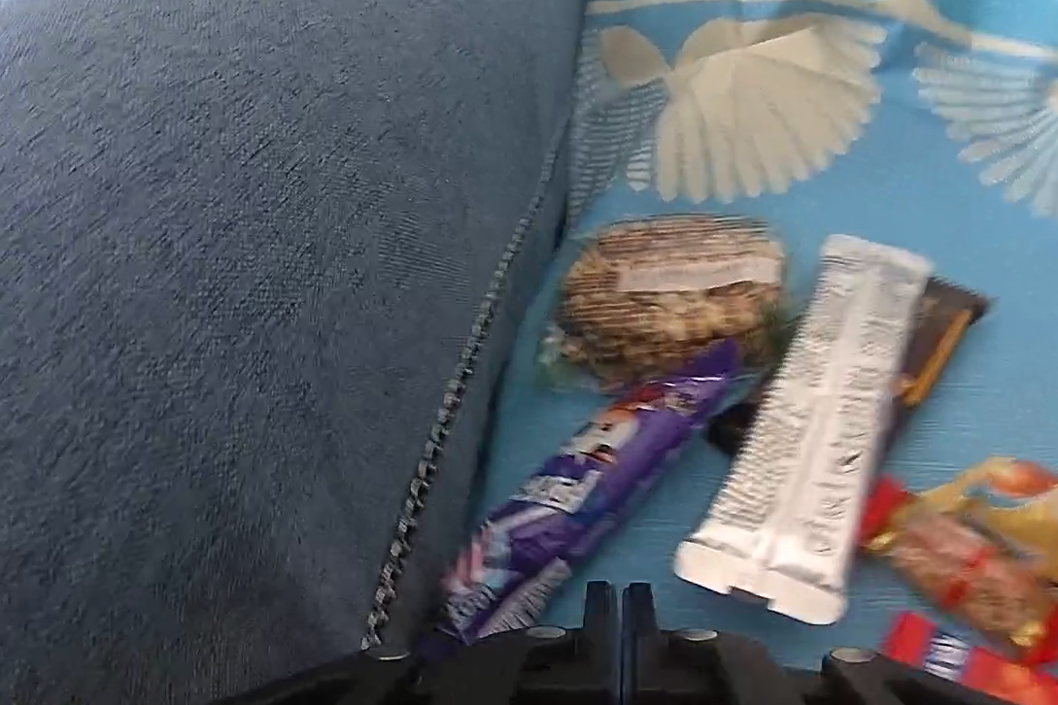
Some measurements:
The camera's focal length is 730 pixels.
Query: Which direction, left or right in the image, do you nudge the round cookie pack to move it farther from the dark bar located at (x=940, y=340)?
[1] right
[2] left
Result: [2] left
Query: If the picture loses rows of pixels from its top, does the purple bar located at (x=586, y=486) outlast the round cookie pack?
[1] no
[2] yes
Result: [2] yes
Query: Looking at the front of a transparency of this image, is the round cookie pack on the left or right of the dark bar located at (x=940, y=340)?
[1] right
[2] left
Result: [2] left
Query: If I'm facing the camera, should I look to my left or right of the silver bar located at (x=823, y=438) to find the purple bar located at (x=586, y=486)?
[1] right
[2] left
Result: [1] right
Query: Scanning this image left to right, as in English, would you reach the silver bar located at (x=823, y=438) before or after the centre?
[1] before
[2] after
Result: [2] after
